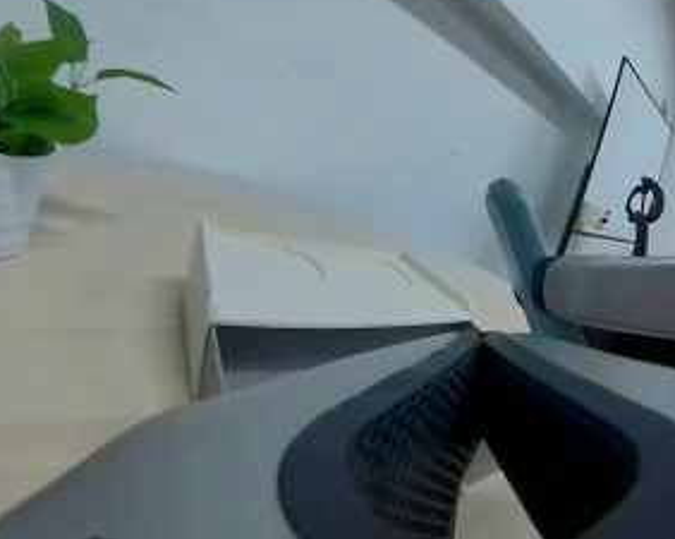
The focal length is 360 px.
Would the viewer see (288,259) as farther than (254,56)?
No

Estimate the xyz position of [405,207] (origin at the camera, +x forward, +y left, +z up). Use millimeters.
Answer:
(1214, -222, 204)

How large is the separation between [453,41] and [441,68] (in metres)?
0.104

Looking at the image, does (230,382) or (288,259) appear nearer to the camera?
(230,382)

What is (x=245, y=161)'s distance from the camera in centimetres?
88.1

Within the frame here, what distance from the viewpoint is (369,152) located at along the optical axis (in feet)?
3.404

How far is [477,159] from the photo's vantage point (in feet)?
4.235

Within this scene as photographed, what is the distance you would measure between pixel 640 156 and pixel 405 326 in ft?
6.825

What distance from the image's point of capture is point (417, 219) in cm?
127.0

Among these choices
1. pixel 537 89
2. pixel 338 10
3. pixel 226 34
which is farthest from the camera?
pixel 537 89

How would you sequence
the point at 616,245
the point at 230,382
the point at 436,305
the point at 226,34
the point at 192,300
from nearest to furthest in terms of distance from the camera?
1. the point at 230,382
2. the point at 192,300
3. the point at 436,305
4. the point at 226,34
5. the point at 616,245

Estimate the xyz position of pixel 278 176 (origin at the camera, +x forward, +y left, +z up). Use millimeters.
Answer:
(942, 154, 227)

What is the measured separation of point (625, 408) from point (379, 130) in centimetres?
105.2

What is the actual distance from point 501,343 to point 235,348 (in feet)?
0.755

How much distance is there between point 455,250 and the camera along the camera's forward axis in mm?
1465

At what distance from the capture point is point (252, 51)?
2.473 feet

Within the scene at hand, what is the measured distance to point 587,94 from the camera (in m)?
1.284

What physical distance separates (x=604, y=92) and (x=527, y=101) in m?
0.585

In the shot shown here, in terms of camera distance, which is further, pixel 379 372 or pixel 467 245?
pixel 467 245

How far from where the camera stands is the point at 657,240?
2845 mm

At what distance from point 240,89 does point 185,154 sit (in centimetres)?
18.6

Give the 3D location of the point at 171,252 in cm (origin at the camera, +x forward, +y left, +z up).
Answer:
(46.6, 20.1, 1.3)

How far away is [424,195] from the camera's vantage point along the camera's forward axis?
123.6 centimetres
